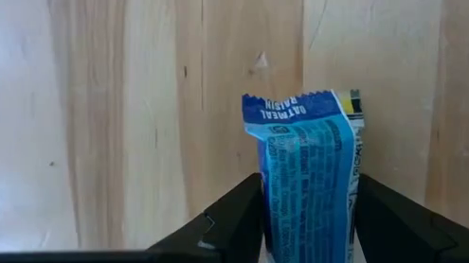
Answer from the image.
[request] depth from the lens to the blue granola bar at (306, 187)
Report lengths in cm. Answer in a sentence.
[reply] The blue granola bar at (306, 187) has a depth from the camera of 8.5 cm.
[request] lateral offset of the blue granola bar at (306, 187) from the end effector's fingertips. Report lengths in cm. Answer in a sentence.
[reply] The lateral move that lines the hand up with the blue granola bar at (306, 187) is 0.3 cm to the left.
